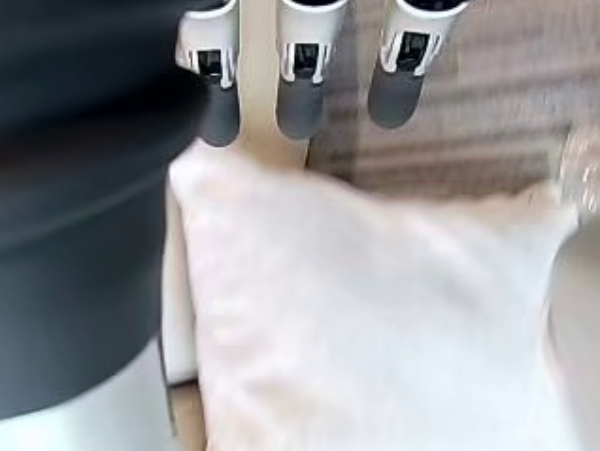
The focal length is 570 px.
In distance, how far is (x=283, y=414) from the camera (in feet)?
1.000

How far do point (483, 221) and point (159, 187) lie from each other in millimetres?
356

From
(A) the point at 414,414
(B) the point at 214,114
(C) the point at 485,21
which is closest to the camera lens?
(B) the point at 214,114

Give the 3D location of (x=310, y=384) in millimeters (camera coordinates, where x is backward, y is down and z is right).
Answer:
(-306, 83, 5)

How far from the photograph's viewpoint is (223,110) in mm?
161

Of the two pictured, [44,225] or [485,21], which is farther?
[485,21]

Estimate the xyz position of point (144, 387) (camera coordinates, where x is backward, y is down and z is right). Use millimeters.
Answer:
(-73, 20, -20)

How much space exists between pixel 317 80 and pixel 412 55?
0.032 m

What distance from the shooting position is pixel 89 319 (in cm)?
6.2

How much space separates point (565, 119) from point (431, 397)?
34.7cm

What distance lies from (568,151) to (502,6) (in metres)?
0.159

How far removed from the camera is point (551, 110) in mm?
556

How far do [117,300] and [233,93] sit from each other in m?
0.105

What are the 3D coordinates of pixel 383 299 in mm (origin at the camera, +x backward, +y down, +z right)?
(-328, 41, 47)

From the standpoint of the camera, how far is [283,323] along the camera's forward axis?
30.9 cm

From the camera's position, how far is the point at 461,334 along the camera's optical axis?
342 millimetres

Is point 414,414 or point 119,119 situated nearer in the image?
point 119,119

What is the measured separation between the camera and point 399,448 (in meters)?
0.314

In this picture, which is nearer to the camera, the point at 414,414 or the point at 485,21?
the point at 414,414

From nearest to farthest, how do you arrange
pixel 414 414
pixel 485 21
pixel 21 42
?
pixel 21 42
pixel 414 414
pixel 485 21

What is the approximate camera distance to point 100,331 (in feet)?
0.210

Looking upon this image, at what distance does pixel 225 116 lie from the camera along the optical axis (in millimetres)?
163

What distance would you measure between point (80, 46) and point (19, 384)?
0.037 meters
